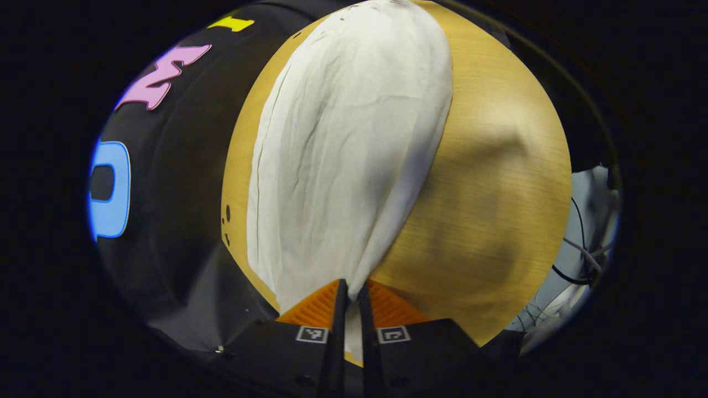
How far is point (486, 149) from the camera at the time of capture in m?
0.083

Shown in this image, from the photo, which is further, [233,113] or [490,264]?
[233,113]

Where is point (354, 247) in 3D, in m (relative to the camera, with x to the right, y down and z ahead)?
(0.001, 0.043, 0.143)

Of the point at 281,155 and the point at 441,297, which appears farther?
the point at 281,155

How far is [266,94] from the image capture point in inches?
13.18

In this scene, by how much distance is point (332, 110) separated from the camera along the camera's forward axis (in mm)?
162

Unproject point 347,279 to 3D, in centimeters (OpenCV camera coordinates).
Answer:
(-0.5, 7.7, 14.1)

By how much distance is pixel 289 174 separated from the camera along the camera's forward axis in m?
0.201

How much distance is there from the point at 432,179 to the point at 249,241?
0.349m

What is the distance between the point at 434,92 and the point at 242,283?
0.745 m

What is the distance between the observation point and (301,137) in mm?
191

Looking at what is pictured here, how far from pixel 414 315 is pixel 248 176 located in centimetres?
39.1

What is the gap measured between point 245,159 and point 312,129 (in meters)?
0.276

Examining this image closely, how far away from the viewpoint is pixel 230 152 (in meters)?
0.475

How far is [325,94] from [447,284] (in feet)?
0.784

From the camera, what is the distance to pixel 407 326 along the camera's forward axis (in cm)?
6.4

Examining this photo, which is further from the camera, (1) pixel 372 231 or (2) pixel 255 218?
(2) pixel 255 218

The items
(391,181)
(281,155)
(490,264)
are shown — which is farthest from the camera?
(281,155)

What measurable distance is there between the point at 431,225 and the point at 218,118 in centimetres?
68.9

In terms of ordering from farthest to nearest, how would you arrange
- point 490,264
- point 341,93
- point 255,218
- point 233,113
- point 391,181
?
point 233,113 → point 255,218 → point 341,93 → point 391,181 → point 490,264

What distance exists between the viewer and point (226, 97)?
393 millimetres

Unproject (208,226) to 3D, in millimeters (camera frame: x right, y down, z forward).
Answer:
(-519, 96, 469)

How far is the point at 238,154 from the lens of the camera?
0.405 metres
